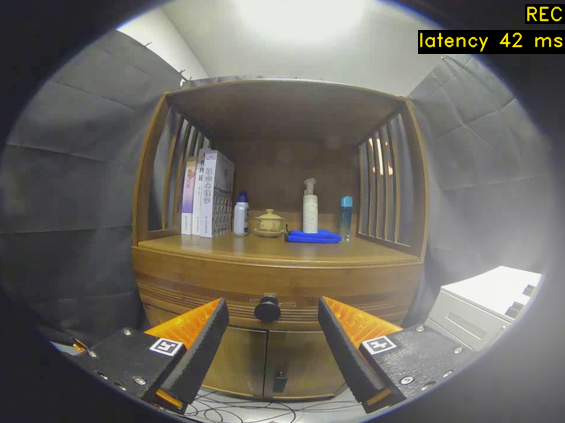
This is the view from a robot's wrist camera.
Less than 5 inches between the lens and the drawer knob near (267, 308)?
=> nope
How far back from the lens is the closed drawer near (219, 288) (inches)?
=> roughly 10.6 inches
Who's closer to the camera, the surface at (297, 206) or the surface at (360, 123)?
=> the surface at (360, 123)
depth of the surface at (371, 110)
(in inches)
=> roughly 14.2 inches
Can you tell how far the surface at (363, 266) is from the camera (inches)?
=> roughly 10.9 inches
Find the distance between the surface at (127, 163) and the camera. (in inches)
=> roughly 28.2 inches
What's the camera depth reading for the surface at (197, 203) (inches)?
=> roughly 18.3 inches
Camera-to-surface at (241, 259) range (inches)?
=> roughly 11.1 inches
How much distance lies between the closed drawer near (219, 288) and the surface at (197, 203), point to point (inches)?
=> roughly 11.2 inches
